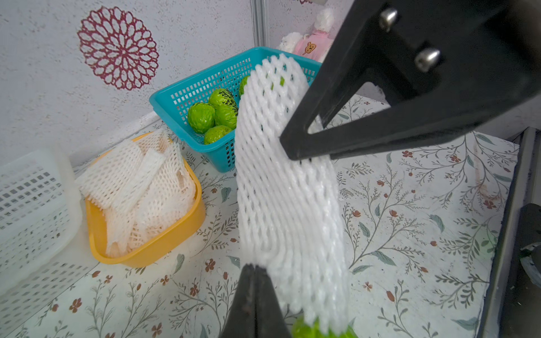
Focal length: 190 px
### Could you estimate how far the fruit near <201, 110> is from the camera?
Somewhere near 44.4 cm.

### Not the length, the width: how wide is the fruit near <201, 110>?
Looks like 6.2 cm.

